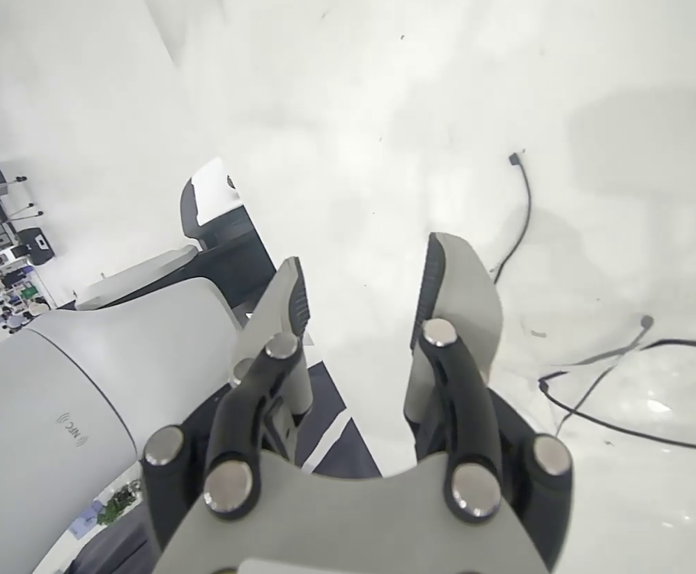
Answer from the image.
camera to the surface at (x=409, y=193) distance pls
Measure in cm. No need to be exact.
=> Around 19 cm.
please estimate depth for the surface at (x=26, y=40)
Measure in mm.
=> Somewhere near 1908 mm.
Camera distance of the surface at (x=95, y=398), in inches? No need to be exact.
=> Depth: 14 in.
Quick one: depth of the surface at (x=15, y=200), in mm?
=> About 3544 mm from the camera.
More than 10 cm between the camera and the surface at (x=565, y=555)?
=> Yep.
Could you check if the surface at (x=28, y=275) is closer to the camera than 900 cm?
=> Yep.
